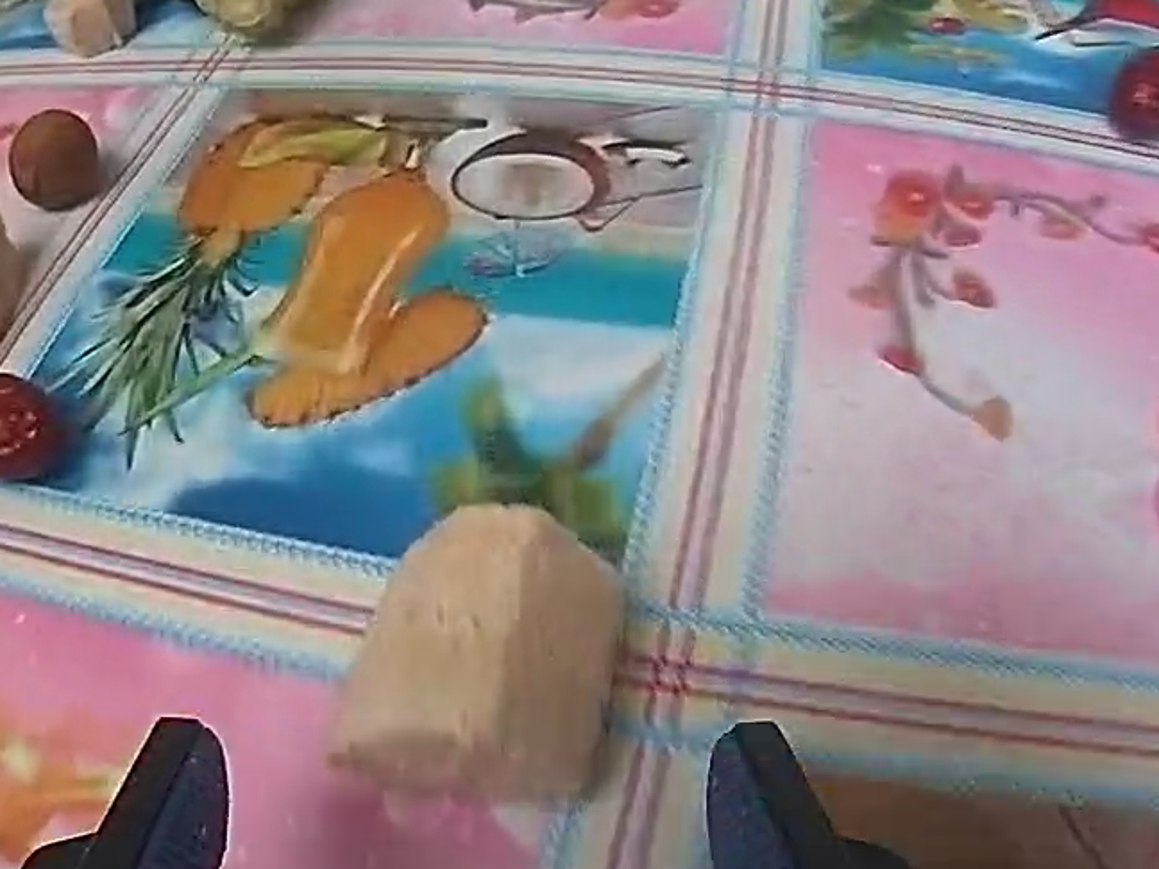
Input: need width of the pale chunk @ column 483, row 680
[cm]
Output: 3.3 centimetres
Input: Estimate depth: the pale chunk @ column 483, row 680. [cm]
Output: 12.7 centimetres
